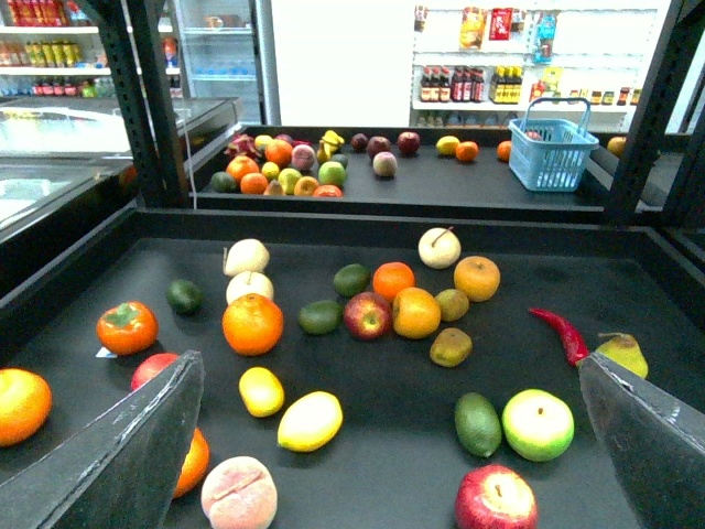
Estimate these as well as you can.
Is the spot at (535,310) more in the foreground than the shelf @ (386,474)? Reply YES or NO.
NO
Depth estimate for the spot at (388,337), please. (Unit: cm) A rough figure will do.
77cm
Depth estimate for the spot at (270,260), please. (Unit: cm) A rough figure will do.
103cm
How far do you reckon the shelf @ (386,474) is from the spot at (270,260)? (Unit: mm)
602mm
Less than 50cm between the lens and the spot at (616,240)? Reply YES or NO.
NO
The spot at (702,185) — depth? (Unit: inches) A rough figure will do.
41in
